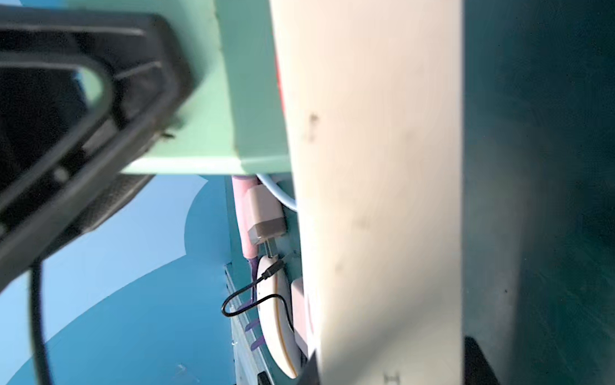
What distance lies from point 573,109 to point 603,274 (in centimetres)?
4.2

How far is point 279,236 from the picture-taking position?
35.9 cm

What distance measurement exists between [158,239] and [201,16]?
635mm

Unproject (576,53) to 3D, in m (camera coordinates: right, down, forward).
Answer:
(0.069, -0.033, 0.082)

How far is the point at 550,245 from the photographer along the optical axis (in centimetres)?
10.1

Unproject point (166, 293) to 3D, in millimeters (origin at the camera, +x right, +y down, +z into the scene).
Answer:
(-230, 157, 731)

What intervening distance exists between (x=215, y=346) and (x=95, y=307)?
22.5 cm

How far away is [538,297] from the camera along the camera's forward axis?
10.9 centimetres

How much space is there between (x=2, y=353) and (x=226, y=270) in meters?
0.32

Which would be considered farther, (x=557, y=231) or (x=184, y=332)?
(x=184, y=332)

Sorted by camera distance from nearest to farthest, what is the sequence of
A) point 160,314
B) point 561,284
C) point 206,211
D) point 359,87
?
1. point 359,87
2. point 561,284
3. point 206,211
4. point 160,314

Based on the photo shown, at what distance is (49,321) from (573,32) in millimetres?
781

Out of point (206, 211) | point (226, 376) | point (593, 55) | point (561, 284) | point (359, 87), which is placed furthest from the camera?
point (226, 376)

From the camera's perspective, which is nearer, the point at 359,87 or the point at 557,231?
the point at 359,87

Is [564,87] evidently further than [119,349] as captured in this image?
No

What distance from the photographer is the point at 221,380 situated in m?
0.86

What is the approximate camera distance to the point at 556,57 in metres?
0.09

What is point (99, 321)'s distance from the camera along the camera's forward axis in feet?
2.34

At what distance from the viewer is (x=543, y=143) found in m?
0.10

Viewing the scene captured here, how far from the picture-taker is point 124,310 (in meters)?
0.72

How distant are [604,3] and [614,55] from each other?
12 mm

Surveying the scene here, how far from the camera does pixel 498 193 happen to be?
0.12m

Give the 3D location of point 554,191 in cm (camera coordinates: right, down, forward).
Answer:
(7.1, 0.0, 9.6)
